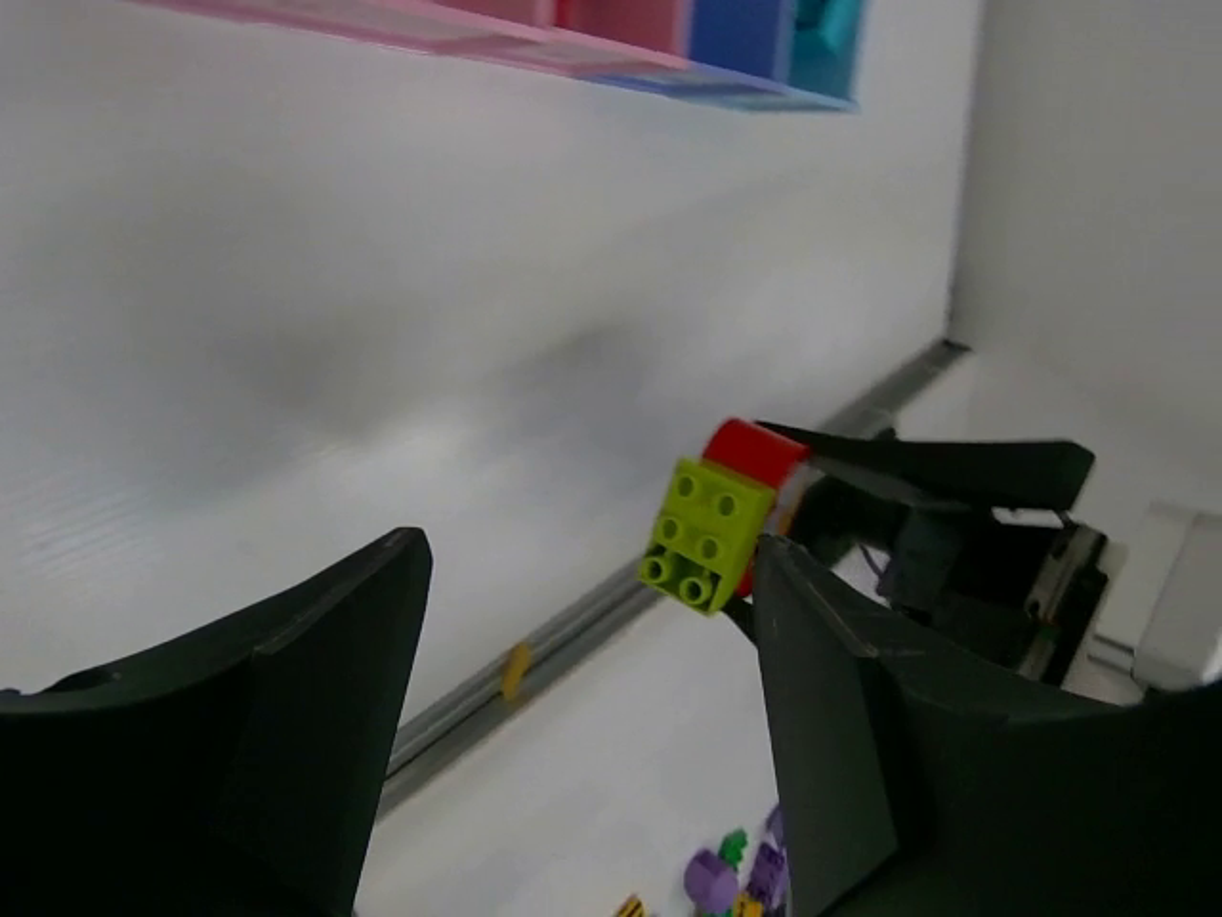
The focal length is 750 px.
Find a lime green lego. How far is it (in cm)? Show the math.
Pixel: (715, 511)
Endpoints: (679, 599), (730, 471)
Size in the image = sqrt((730 - 679)**2 + (599 - 471)**2) = 138 px
Real size ~ 4.7 cm
Depth = focal length * real size / size in the image = 750 * 4.7 / 138 = 25.5 cm
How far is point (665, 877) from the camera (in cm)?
68.3
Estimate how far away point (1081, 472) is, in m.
0.22
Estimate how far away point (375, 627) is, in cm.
11.8
